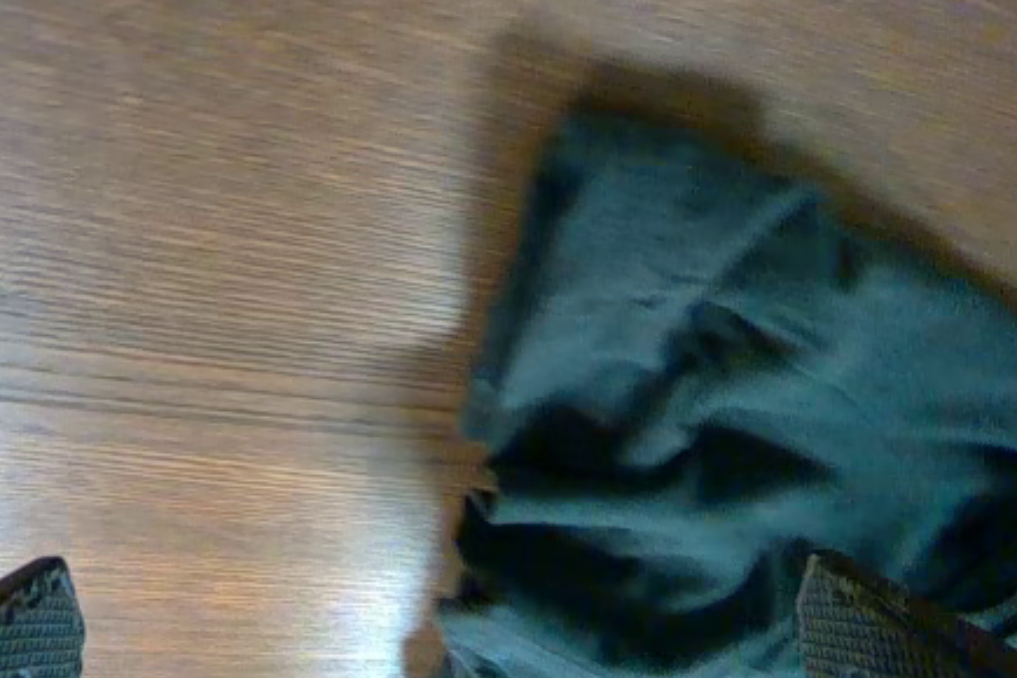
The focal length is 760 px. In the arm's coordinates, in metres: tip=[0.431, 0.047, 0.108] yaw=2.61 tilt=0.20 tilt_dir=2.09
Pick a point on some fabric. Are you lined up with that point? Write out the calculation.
Fabric: at (760, 396)
Spot straight below the gripper: (363, 224)
Error right in the image ≈ 0.104 m
Error up in the image ≈ -0.045 m
Image right, in the arm's axes = (cos(yaw), sin(yaw)) = (cos(2.61), sin(2.61)) = (-0.862, 0.507)
Image up, in the arm's axes = (-sin(yaw), cos(yaw)) = (-0.507, -0.862)
Move = error right · image right + error up · image up = 0.104 · (-0.862, 0.507) + (-0.045) · (-0.507, -0.862) = (-0.067, 0.092) m
New position = tip + move = (0.431, 0.047) + (-0.067, 0.092) = (0.364, 0.139) m
Distance to move = √((-0.067)² + 0.092²) = 0.114 m
Lined up (within 0.02 m)? 0.114 ≥ 0.02, so no
